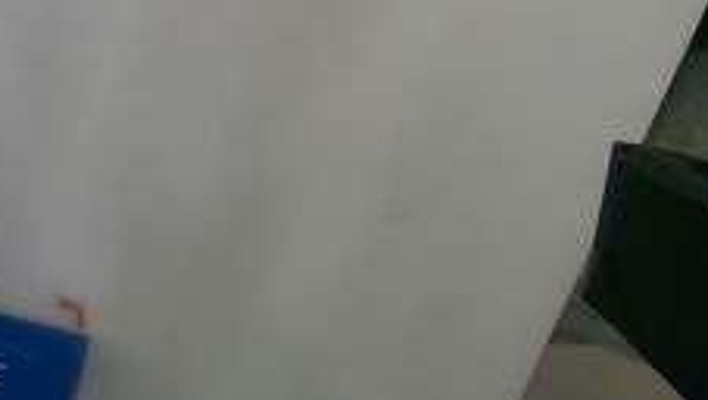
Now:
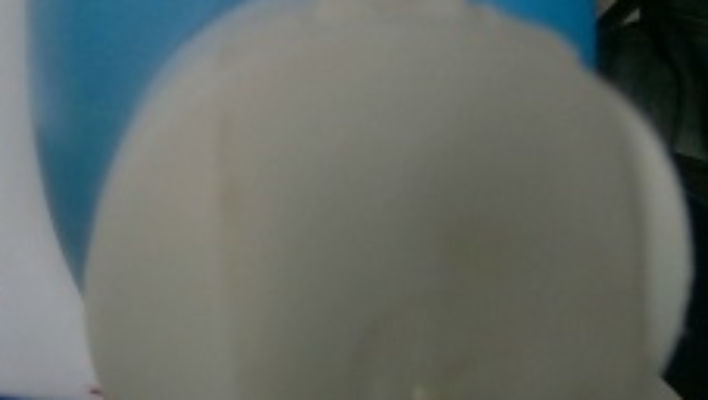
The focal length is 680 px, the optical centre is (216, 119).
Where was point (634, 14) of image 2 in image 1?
out of view
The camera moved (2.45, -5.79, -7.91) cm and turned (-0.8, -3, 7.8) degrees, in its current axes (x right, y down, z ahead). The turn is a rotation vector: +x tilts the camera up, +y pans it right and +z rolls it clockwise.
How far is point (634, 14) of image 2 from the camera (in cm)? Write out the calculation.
Same point in image 1: out of view, so can't triangulate
Estimated depth: about 45.2 cm
